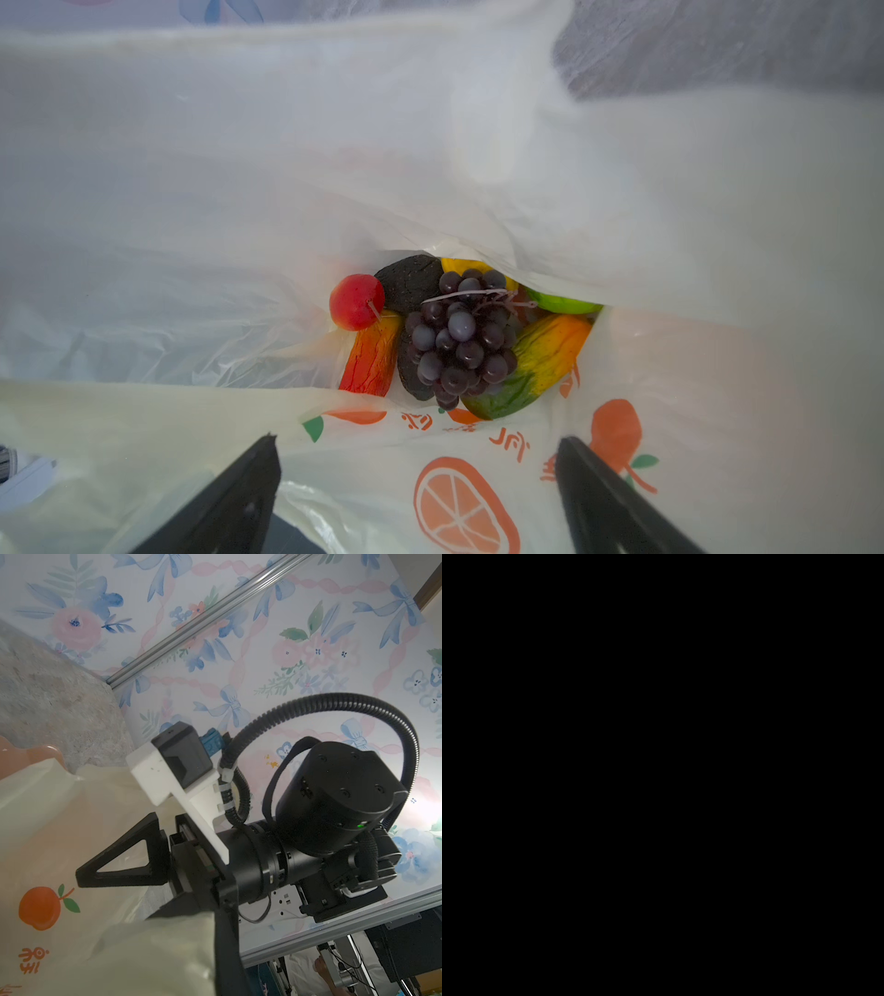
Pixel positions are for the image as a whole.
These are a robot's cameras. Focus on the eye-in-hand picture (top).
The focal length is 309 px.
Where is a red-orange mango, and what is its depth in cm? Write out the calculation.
Pixel: (373, 356)
Opposite edges: (352, 346), (396, 360)
Span in pixels = √((396 - 352)² + (360 - 346)²) = 46 px
Physical span ≈ 4.4 cm
Depth = focal length · physical span / span in pixels = 309 · 4.4 / 46 = 29.6 cm
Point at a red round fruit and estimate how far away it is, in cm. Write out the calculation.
Pixel: (356, 302)
Opposite edges: (329, 302), (384, 302)
Span in pixels = 384 - 329 = 55 px
Physical span ≈ 5.3 cm
Depth = focal length · physical span / span in pixels = 309 · 5.3 / 55 = 29.8 cm
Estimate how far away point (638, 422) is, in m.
0.16
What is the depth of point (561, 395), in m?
0.24
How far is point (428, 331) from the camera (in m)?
0.22
